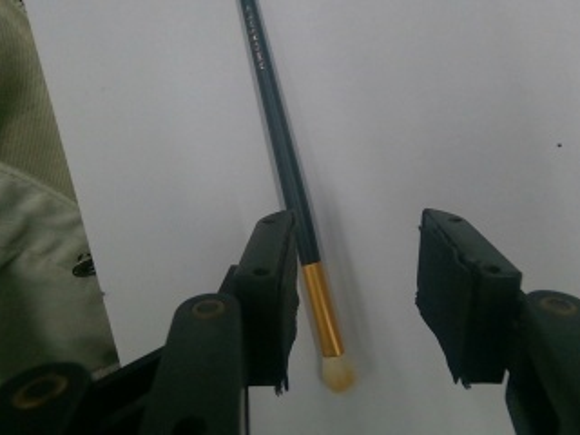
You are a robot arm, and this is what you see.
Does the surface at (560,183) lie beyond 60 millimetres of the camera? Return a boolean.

true

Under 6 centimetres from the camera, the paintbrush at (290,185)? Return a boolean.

false

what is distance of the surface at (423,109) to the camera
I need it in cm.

Roughly 14.4 centimetres.

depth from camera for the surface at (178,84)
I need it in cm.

15.2 centimetres.

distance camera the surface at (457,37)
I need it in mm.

Roughly 143 millimetres.

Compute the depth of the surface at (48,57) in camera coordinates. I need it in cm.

15.6 centimetres or so.

